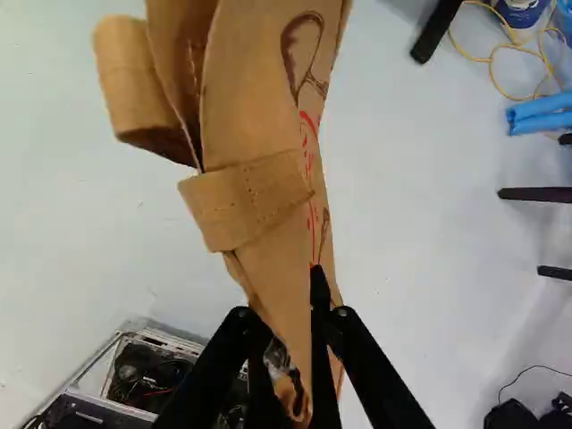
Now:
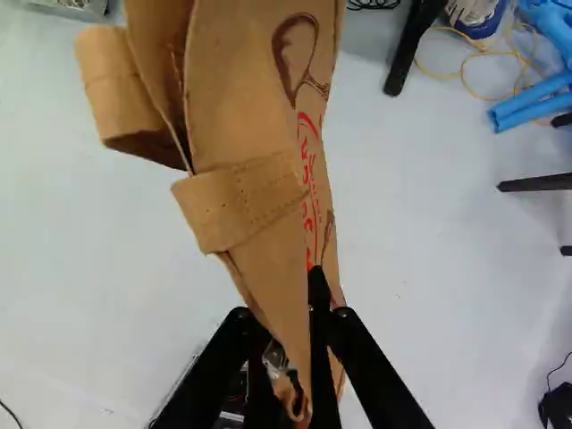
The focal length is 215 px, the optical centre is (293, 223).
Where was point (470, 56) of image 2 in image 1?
[501, 46]
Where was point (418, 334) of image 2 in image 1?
[389, 336]
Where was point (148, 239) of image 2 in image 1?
[77, 171]
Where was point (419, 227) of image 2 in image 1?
[414, 220]
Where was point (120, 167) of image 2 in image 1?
[52, 65]
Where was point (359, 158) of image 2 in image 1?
[368, 127]
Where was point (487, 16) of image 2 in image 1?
[531, 3]
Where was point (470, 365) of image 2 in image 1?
[432, 372]
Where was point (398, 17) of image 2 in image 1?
out of view
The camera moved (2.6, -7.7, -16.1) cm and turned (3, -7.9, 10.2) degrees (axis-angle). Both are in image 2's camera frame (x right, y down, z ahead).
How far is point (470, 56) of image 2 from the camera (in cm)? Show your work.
In image 1: (501, 46)
Lens distortion: too large to triangulate
Depth ≈ 85.1 cm
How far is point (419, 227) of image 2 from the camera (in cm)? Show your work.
In image 1: (414, 220)
Lens distortion: small
Corrected for the turn = (414, 220) rotated by (-3, 7.9, -10.2) degrees = (454, 205)
Shift in x = 454 - 419 = 35 px
Pixels from centre = 454 - 293 = 161 px
Depth = (focal length · move right - pixels from centre · move ahead) / shift = (215 · 2.6 - 161 · (-16.1)) / 35 = (559 - (-2592.1)) / 35 = 3151.1 / 35 = 90.0 cm
